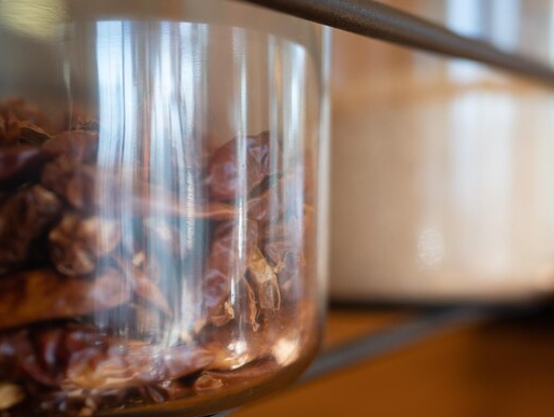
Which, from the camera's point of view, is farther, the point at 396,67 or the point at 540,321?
the point at 540,321

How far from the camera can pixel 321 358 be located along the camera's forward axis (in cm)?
28

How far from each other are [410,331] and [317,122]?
17cm

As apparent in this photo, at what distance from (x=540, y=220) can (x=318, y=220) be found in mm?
206

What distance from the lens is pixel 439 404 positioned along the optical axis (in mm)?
482

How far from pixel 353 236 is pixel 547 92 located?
0.12 metres

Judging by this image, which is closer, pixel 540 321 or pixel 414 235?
pixel 414 235

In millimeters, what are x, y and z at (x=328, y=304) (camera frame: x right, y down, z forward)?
(27, 50, 394)

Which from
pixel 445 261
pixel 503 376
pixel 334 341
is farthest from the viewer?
pixel 503 376

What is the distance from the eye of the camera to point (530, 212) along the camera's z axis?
38cm

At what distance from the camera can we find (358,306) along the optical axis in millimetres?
374

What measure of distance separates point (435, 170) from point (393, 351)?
9 cm

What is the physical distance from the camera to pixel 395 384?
501mm

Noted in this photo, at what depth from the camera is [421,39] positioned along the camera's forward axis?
212mm

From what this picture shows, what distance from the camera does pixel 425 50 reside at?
0.22 m

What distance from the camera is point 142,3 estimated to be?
206 mm

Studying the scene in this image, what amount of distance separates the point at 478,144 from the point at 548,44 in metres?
0.08

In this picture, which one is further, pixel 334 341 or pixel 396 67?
pixel 334 341

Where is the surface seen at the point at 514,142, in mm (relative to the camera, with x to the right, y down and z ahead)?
(116, -32, 372)

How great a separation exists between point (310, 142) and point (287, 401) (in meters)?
0.28

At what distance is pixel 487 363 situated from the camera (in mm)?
557

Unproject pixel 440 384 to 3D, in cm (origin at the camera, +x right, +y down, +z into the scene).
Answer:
(11, 12, 51)

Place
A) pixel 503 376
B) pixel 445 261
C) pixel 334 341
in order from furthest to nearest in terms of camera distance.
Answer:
pixel 503 376
pixel 334 341
pixel 445 261
